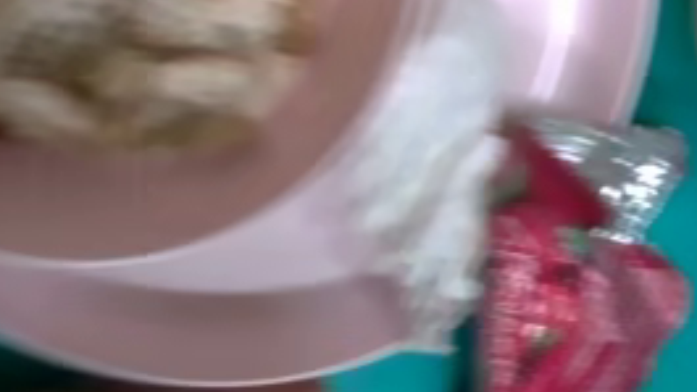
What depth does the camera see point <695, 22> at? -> 22.2 cm
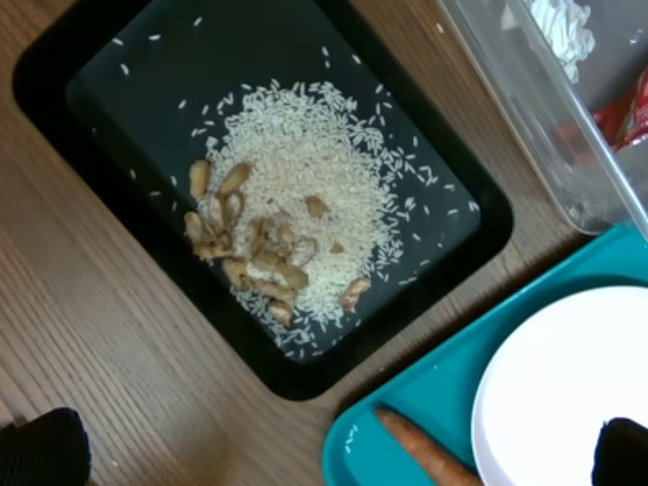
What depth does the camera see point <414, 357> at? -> 36.6 cm
